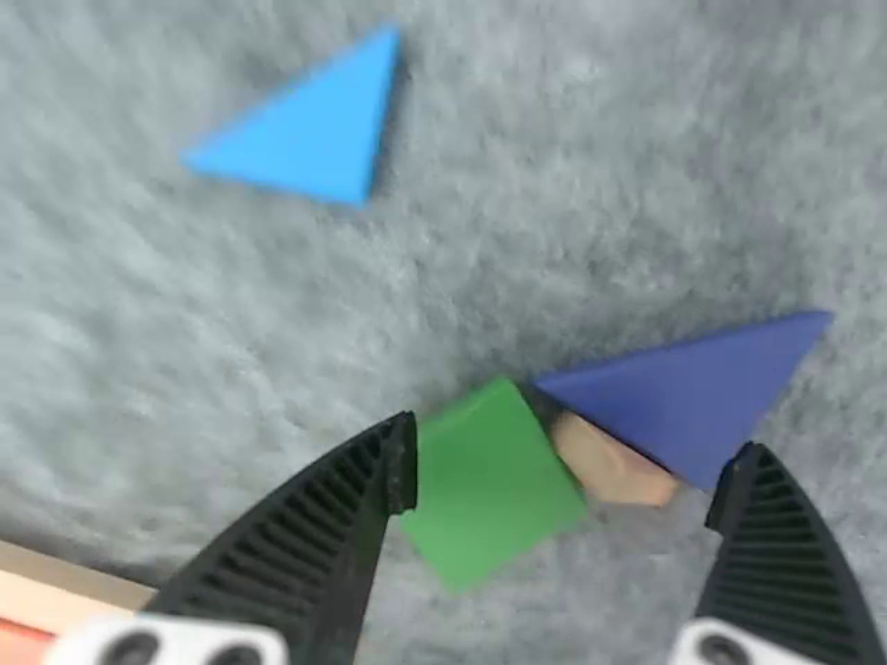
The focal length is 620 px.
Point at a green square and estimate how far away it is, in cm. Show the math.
Pixel: (488, 478)
Endpoints: (405, 530), (550, 445)
Size in pixels = √((550 − 405)² + (530 − 445)²) = 168 px
Physical size ≈ 3.6 cm
Distance from the camera = focal length × physical size ÷ size in pixels = 620 × 3.6 ÷ 168 = 13.3 cm
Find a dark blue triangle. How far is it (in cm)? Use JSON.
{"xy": [686, 395], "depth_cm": 13.7}
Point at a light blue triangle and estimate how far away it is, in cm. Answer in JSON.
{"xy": [306, 125], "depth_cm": 11.8}
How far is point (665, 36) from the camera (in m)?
0.134
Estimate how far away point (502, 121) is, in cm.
13.2
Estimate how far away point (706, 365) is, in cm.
13.7
